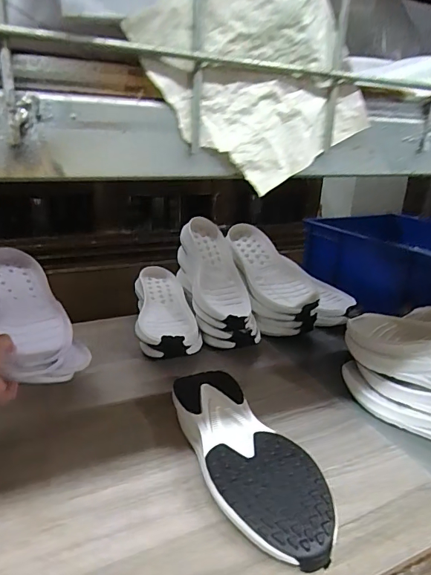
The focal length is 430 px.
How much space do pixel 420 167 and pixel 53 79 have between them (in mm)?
192

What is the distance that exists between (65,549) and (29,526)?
47mm

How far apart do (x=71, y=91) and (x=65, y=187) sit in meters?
1.444

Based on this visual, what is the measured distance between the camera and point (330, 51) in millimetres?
185

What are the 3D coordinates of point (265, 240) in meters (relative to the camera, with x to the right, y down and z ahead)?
(0.109, -0.102, 0.925)

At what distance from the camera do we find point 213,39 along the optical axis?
6.36 inches

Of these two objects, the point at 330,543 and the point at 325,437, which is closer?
the point at 330,543

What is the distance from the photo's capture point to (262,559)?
1.301ft

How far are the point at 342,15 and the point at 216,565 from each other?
42.7cm

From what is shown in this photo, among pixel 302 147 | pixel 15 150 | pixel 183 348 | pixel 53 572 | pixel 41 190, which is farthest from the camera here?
pixel 41 190

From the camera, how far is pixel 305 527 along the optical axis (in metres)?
0.397

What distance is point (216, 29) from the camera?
0.161 metres

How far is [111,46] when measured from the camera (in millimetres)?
144

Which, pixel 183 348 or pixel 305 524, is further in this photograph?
pixel 183 348

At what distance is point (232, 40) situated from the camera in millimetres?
163

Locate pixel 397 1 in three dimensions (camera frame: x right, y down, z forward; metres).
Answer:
(0.295, -0.465, 0.692)

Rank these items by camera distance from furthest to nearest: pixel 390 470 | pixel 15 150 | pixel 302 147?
pixel 390 470
pixel 302 147
pixel 15 150

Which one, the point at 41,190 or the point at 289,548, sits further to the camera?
the point at 41,190

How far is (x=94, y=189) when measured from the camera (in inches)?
63.94

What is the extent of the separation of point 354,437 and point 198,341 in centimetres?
29.5

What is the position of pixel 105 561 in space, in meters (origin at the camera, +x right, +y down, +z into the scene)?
(-0.100, 0.250, 0.388)

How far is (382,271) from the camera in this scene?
0.981 metres

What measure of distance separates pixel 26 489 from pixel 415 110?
495 mm
